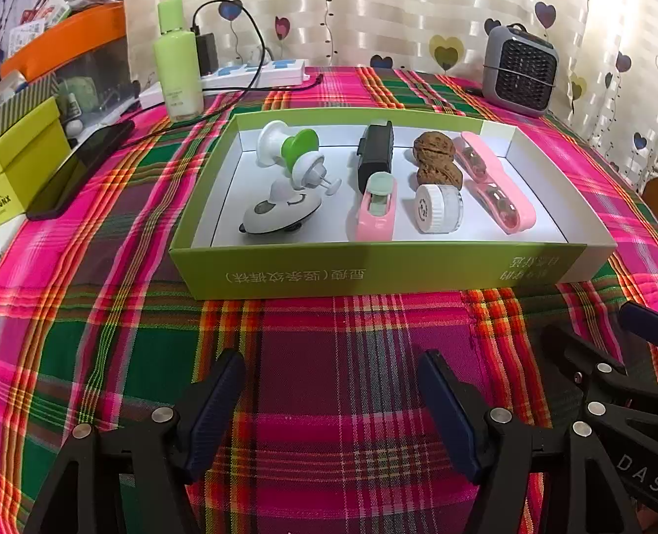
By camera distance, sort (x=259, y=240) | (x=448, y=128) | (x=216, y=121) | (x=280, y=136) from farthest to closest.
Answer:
(x=216, y=121)
(x=448, y=128)
(x=280, y=136)
(x=259, y=240)

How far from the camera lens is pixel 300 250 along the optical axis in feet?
0.375

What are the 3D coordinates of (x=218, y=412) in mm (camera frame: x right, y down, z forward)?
(-34, 45, 81)

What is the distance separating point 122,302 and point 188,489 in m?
0.104

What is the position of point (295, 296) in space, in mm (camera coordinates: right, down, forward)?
(-15, 14, 138)

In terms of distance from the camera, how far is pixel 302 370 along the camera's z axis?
118 millimetres

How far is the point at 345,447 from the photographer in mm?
98

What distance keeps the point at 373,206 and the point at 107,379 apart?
0.160 m

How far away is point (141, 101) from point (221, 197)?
0.347m

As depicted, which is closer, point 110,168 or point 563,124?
point 110,168

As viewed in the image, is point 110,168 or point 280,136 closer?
point 280,136

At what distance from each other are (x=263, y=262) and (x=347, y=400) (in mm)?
64

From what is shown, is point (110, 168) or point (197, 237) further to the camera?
point (110, 168)

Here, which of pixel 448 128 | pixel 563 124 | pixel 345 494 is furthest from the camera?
pixel 563 124

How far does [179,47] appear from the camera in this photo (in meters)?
0.230

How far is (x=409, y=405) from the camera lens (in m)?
0.108

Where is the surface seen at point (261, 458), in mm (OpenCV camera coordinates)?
(-25, 71, 94)

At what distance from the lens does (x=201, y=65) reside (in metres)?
0.339

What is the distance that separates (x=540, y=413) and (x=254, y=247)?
0.144 meters

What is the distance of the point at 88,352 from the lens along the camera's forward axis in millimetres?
117

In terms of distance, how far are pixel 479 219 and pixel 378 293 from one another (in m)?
0.094

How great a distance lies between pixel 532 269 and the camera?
0.428ft

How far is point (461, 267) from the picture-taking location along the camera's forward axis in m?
0.126
